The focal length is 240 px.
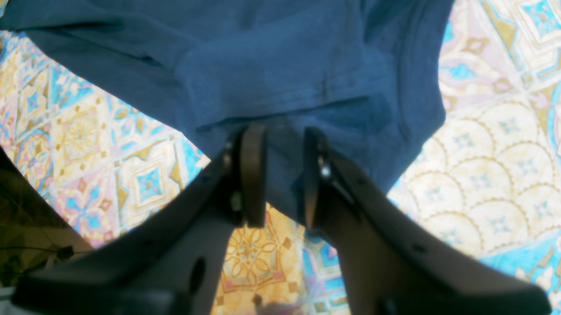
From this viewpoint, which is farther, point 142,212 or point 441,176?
point 142,212

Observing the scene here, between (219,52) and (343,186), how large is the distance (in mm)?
193

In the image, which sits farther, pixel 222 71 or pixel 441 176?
pixel 222 71

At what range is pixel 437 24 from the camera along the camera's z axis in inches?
6.88

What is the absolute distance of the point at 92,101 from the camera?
281mm

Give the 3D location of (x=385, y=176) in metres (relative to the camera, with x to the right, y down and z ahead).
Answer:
(0.074, 0.013, 0.170)

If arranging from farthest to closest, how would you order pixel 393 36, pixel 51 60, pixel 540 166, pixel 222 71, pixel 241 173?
pixel 51 60 > pixel 222 71 > pixel 393 36 > pixel 540 166 > pixel 241 173

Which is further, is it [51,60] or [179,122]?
[51,60]

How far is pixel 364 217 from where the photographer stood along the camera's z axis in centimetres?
6.7

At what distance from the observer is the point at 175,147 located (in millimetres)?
236

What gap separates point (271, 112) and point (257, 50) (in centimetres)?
6.0

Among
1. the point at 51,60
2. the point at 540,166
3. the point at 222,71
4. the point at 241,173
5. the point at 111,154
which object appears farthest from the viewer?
the point at 51,60

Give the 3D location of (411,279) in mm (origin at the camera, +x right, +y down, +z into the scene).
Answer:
(28, 26, 52)

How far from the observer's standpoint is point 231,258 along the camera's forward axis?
20.1 cm

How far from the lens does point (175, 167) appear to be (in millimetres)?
233

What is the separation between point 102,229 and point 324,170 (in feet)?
0.870

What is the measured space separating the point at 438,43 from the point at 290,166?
140 millimetres

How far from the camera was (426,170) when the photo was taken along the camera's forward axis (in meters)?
0.167

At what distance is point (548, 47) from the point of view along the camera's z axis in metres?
0.155

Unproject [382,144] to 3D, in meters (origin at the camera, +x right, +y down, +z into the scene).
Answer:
(0.073, -0.010, 0.173)

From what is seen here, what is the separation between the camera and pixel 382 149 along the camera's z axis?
0.172 meters

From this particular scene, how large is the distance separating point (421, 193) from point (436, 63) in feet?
0.309

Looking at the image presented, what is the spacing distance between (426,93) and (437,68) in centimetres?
2.1
